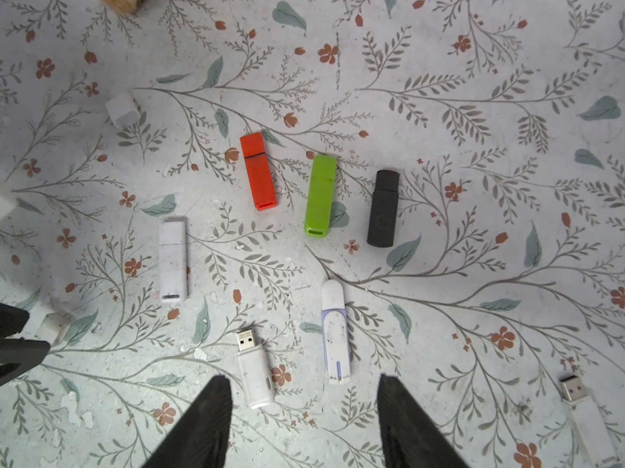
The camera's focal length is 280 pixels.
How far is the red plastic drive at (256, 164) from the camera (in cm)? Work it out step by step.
True size ≈ 5.6 cm
Edges: (250, 135), (267, 208)
Size in pixels = √((267 − 250)² + (208 − 135)²) = 75 px
Distance from the camera = focal length × true size ÷ size in pixels = 280 × 5.6 ÷ 75 = 20.9 cm
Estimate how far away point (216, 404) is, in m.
0.08
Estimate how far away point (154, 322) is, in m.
0.21
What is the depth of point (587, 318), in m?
0.21
